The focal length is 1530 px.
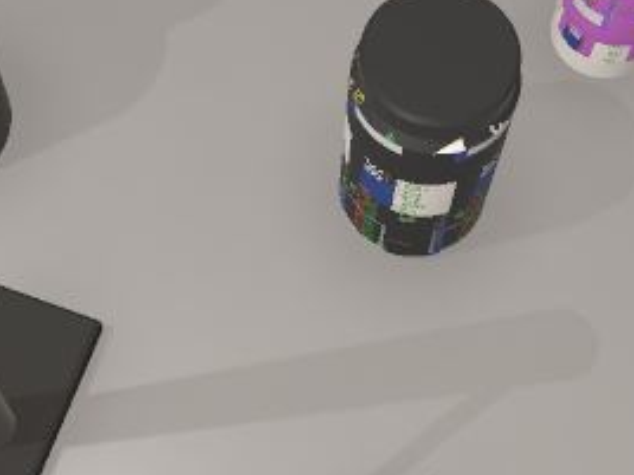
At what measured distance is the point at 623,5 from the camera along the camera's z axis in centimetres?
67.0

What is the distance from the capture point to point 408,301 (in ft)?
2.26

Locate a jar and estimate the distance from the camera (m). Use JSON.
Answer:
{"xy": [427, 116], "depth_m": 0.570}

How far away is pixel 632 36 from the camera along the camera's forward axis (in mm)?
694

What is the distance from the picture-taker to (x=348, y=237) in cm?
69.8

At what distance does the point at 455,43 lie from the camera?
581mm

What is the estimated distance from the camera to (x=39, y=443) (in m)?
0.65
